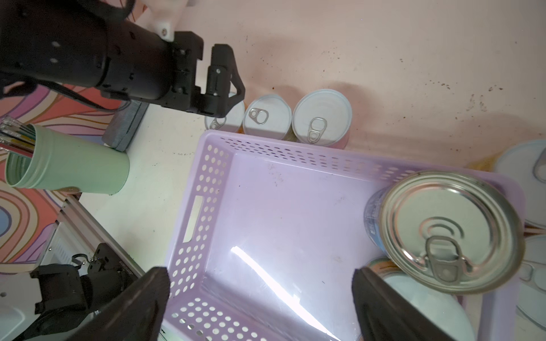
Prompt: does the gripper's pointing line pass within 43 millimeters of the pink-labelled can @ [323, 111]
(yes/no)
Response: No

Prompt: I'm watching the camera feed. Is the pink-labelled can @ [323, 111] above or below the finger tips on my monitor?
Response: Above

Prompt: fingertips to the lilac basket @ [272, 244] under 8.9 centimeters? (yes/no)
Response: No

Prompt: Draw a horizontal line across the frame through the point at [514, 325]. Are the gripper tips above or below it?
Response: Above

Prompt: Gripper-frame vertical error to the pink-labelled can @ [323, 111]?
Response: Up 3.9 centimeters

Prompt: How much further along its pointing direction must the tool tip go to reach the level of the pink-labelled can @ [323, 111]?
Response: Around 19.6 centimeters

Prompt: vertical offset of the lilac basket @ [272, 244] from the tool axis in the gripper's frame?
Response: Down 14.6 centimeters

